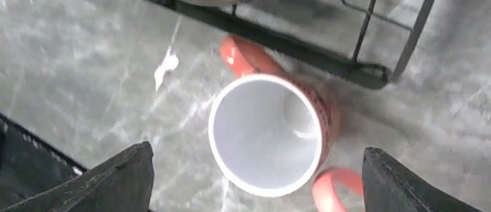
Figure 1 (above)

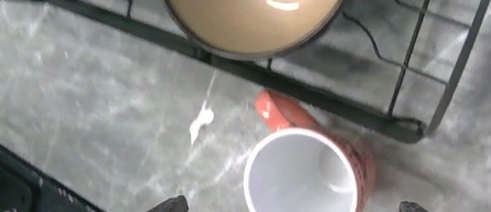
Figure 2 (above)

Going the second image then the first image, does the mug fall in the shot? no
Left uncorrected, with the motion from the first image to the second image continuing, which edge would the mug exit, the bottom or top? bottom
